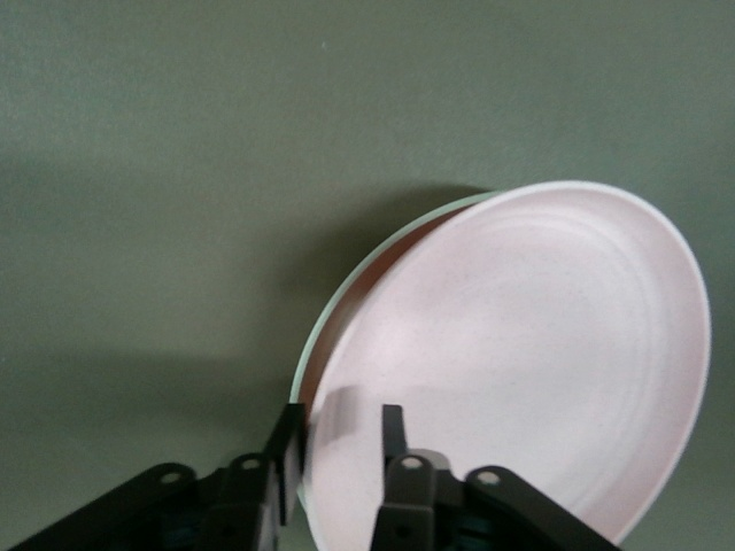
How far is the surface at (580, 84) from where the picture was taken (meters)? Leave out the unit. 0.201
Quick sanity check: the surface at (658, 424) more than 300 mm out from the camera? Nope
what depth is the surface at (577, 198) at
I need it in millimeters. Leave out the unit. 172
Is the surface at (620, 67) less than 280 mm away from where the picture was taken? Yep
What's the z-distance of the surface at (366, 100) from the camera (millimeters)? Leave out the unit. 181
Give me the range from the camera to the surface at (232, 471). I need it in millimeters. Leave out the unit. 115
